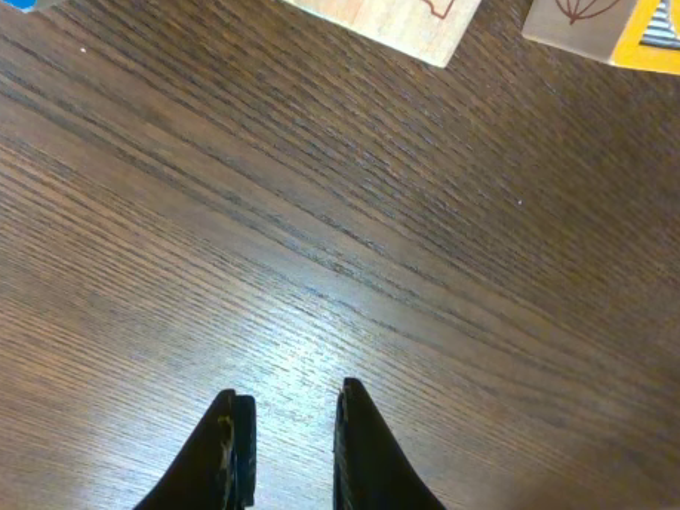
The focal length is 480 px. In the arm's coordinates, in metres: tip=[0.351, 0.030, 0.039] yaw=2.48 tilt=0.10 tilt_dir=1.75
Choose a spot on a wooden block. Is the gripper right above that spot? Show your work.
Wooden block: at (411, 12)
Where the gripper would land: (262, 275)
Offset right in the picture ~ 0.022 m
Offset up in the picture ~ 0.071 m
Picture right, in the arm's axes = (cos(yaw), sin(yaw)) = (cos(2.48), sin(2.48)) = (-0.789, 0.614)
Picture up, in the arm's axes = (-sin(yaw), cos(yaw)) = (-0.614, -0.789)
Move = offset right * picture right + offset up * picture up = 0.022 * (-0.789, 0.614) + 0.071 * (-0.614, -0.789) = (-0.061, -0.043) m
Goal = tip + move = (0.351, 0.030) + (-0.061, -0.043) = (0.290, -0.013) m
Distance to move = sqrt((-0.061)**2 + (-0.043)**2) = 0.075 m
Lined up (within 0.02 m)? 0.075 >= 0.02, so no
